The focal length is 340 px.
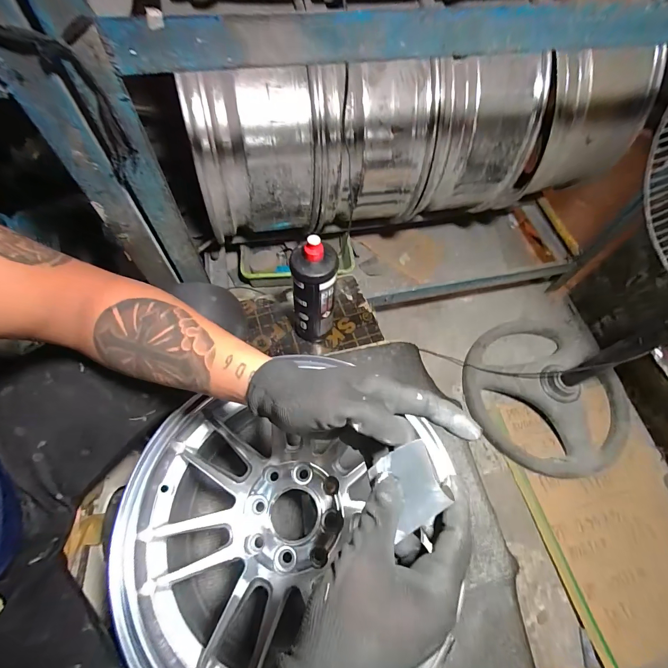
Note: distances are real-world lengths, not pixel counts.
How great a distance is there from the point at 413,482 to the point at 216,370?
184mm

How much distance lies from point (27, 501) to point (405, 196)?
87.6 cm

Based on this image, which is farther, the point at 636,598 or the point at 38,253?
the point at 636,598

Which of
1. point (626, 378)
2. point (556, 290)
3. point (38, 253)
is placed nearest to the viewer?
point (38, 253)

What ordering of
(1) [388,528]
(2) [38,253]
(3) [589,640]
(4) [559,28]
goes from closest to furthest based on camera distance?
1. (1) [388,528]
2. (2) [38,253]
3. (4) [559,28]
4. (3) [589,640]

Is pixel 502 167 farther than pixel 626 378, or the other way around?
pixel 626 378

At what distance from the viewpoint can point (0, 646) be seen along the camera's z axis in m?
0.312

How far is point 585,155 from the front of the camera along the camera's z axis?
0.790 meters

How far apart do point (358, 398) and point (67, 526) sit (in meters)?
0.466

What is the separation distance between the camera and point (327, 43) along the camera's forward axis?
339mm

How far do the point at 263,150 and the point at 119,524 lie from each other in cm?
69.0

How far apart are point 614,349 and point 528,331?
343 millimetres

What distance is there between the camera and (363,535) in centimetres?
22.4

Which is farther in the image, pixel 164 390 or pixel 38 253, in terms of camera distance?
pixel 164 390

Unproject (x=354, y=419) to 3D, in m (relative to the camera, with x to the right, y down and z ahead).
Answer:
(0.014, 0.059, 0.236)

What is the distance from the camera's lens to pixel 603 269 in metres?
1.030

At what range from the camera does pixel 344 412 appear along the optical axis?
9.21 inches

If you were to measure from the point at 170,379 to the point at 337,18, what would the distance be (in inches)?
15.43

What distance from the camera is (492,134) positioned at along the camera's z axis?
70.3 centimetres

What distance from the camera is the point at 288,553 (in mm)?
429

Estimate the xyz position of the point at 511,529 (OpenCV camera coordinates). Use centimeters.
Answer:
(40.3, 44.4, 77.1)

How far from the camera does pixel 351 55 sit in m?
0.355

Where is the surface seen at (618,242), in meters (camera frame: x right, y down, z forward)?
(0.757, -0.243, 0.902)
